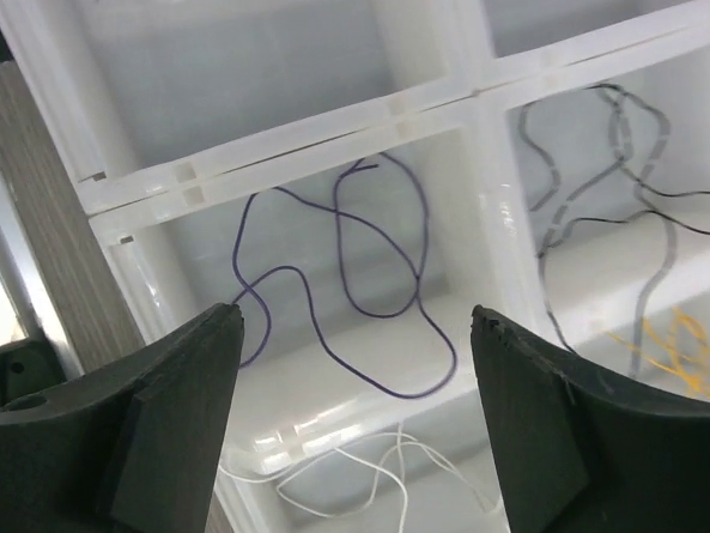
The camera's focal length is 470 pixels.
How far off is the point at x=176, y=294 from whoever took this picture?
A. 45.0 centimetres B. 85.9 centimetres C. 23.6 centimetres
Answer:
C.
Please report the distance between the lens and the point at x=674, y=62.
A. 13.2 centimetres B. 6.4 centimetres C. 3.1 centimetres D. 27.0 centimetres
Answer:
D.
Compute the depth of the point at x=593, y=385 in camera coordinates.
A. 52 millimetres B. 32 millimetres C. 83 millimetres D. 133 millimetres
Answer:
C.
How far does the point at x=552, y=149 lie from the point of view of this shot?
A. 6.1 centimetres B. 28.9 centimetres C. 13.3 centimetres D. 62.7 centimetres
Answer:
B.
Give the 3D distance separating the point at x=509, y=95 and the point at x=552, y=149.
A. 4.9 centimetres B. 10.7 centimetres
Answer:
B.
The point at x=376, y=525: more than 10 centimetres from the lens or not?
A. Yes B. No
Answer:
A.
